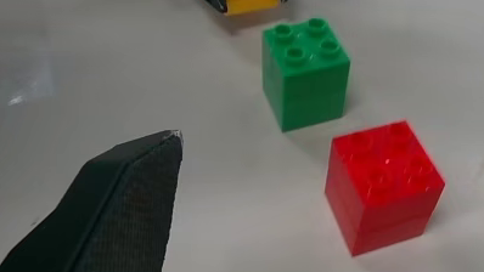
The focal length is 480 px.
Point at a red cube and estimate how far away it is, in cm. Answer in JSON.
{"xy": [383, 186], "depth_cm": 15.7}
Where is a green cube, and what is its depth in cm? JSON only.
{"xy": [304, 58], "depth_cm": 19.4}
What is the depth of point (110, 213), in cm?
6.6
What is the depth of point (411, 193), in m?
0.156
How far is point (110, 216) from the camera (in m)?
0.066
